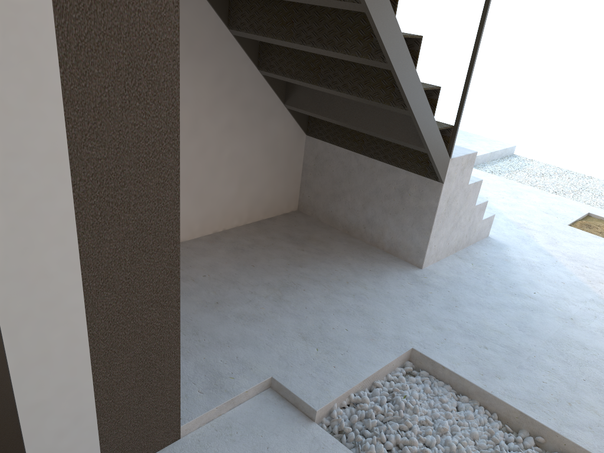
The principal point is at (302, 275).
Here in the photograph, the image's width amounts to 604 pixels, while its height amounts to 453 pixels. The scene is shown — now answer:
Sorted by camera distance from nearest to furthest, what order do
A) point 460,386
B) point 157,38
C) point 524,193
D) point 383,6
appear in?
point 157,38 < point 383,6 < point 460,386 < point 524,193

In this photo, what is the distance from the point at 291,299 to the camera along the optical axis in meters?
2.86

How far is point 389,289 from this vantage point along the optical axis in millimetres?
3087

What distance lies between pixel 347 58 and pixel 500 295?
1.68 metres

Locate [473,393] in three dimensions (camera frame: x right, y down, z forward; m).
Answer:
(0.80, 0.55, 2.41)

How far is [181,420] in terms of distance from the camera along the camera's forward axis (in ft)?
6.56

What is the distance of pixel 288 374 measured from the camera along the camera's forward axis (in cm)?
231

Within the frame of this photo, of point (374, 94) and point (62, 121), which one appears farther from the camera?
point (374, 94)

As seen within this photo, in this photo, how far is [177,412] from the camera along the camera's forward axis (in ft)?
6.32

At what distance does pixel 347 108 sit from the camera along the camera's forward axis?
122 inches

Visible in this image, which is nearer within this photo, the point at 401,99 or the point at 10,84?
the point at 10,84

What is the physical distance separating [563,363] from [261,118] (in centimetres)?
228

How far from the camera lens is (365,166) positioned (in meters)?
3.45

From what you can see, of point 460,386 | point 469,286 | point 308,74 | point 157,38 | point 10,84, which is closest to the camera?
point 10,84

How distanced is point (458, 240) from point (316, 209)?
41.2 inches

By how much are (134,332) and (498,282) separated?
247 cm

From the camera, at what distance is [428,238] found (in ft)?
10.7

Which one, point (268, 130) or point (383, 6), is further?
point (268, 130)

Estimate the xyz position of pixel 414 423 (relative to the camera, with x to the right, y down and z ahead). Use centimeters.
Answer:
(47, 63, 220)

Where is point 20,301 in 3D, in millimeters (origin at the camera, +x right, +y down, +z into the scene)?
(-706, 65, 1307)

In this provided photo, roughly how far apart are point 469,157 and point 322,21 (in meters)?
1.28

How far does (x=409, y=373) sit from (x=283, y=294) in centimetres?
81

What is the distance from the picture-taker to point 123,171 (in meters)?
1.36
